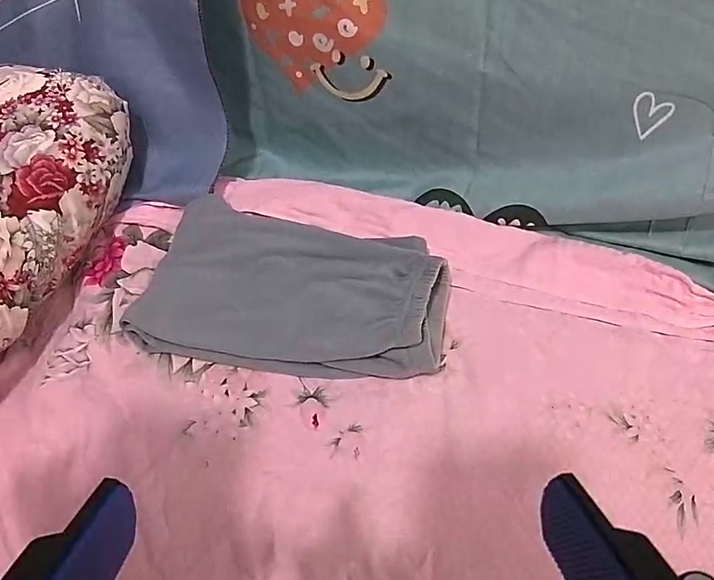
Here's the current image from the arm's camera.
Input: The surface at (184, 24) nearer to the lens than the pink bedspread at (432, 445)? Reply YES or NO. Answer "NOT_FOUND" if you can't see it.
Output: NO
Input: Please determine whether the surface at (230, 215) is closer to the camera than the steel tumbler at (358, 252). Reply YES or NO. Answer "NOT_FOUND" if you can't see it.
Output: NOT_FOUND
